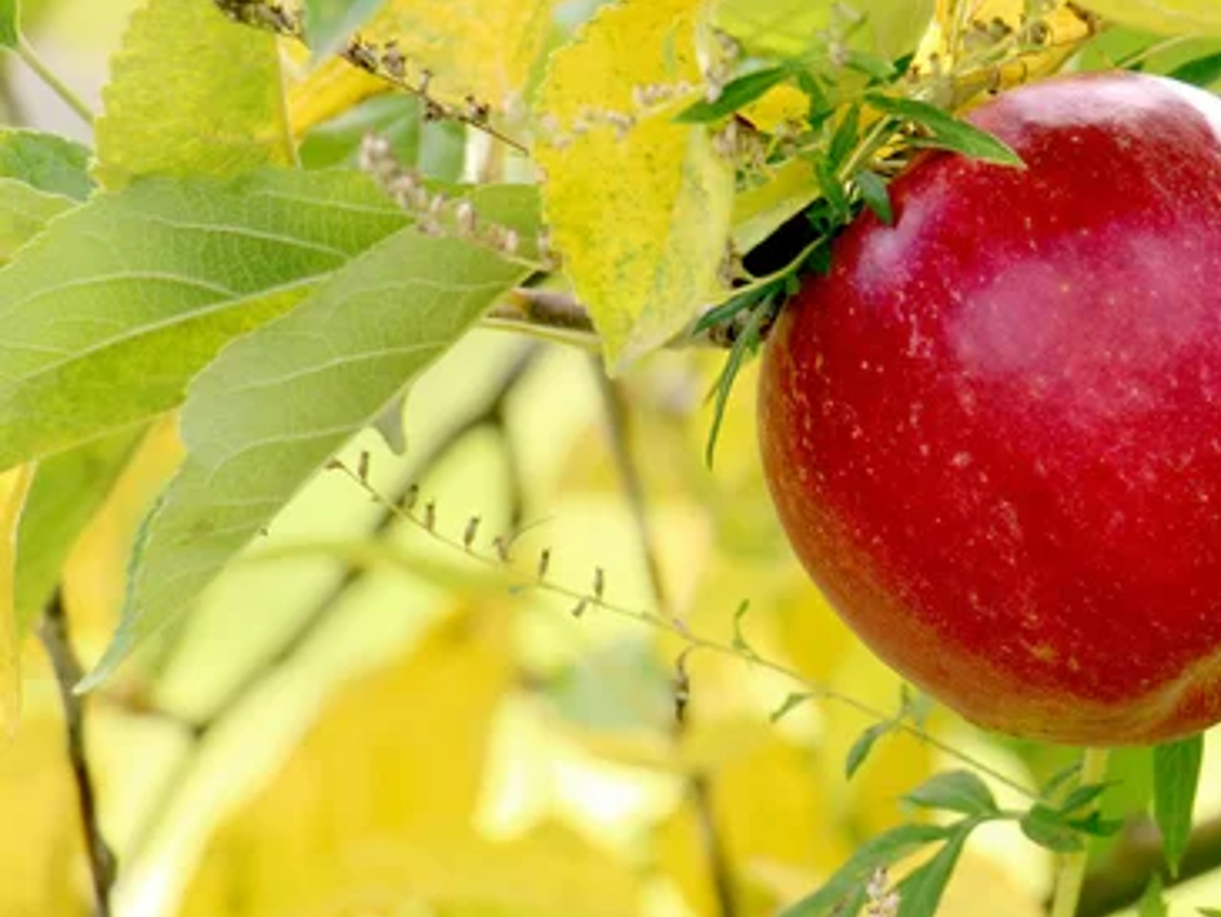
What's the 3D distance the red apple near (x=1095, y=416) to the green leaf near (x=299, y=406)?
A) 9.6 cm B) 5.0 cm
A)
Measure longest side of the green leaf near (x=299, y=406).
A) 15.4 cm B) 7.6 cm
B)
